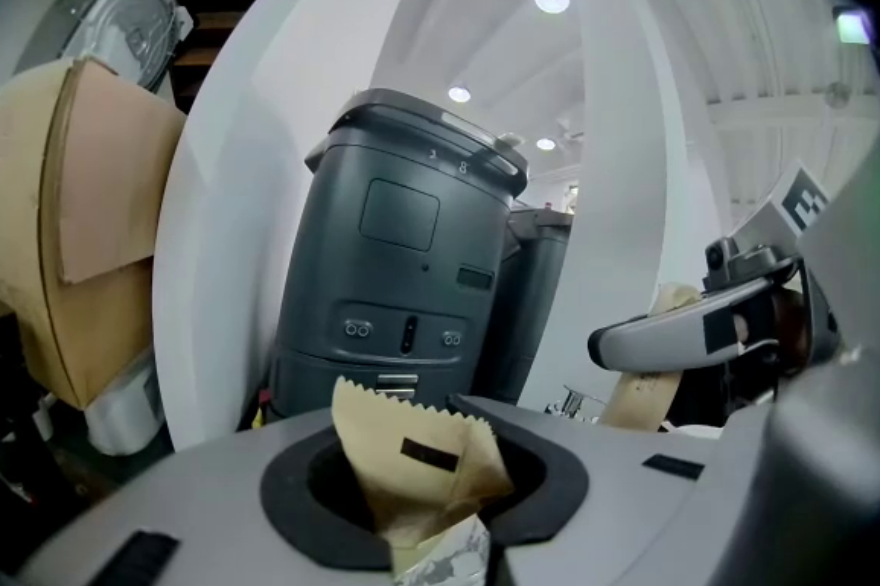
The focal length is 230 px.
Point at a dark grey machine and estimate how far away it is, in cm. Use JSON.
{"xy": [398, 273], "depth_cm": 47.5}
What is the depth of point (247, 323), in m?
0.548
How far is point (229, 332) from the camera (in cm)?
43.8
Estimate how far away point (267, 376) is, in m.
0.784
